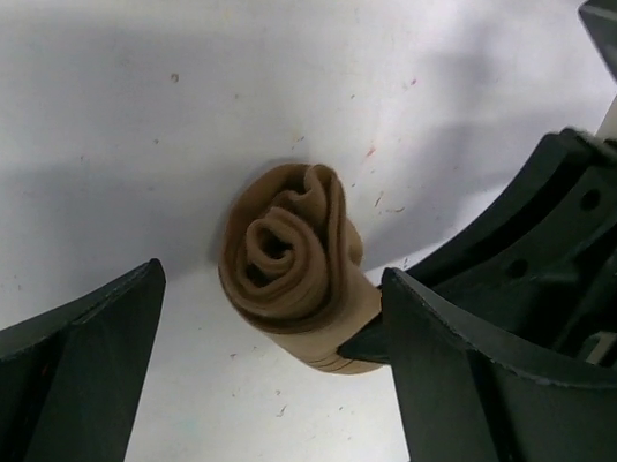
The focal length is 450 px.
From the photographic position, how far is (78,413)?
0.091 metres

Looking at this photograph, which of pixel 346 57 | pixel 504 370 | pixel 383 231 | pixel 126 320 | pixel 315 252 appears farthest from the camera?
pixel 383 231

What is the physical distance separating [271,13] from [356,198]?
0.097m

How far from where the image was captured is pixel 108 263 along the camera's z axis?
0.530 ft

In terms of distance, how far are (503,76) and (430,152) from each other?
7.0 cm

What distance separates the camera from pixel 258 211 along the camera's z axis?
0.188 m

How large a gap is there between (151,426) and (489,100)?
250 mm

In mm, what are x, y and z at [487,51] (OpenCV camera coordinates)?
(99, -100, 252)

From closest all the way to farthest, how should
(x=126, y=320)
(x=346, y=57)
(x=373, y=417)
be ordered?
(x=126, y=320), (x=346, y=57), (x=373, y=417)

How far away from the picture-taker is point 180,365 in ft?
0.641

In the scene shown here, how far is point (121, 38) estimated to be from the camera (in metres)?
0.140

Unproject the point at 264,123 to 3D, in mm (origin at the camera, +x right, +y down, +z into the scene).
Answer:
(-18, -44, 182)

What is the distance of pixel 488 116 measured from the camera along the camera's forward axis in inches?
10.73

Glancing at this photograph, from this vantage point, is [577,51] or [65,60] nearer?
[65,60]

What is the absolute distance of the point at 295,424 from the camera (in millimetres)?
258

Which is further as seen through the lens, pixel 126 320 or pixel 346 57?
pixel 346 57

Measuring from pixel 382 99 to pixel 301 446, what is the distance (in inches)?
7.90

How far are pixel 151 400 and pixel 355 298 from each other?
0.323 ft

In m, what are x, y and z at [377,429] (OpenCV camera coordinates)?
(0.047, 0.136, 0.312)

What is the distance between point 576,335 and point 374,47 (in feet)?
0.467

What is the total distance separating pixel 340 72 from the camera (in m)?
0.196

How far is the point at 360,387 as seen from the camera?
28.4 centimetres

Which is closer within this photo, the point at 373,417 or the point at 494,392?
the point at 494,392
